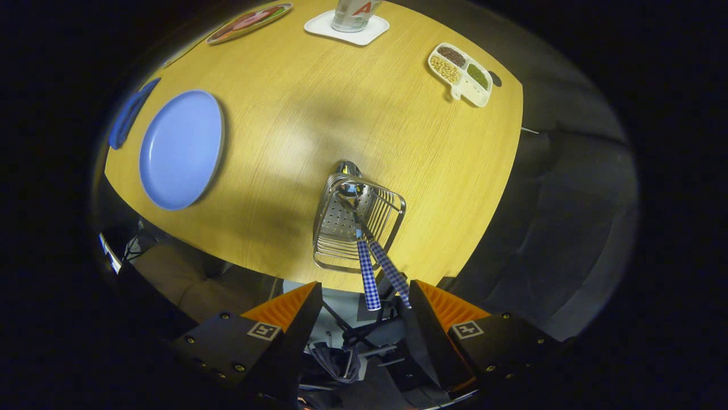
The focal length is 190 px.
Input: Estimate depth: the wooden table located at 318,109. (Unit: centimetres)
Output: Its depth is about 21.1 cm.
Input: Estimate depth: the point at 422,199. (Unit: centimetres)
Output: Its depth is about 29.1 cm.
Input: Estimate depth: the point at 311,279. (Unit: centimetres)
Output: Its depth is about 29.1 cm.
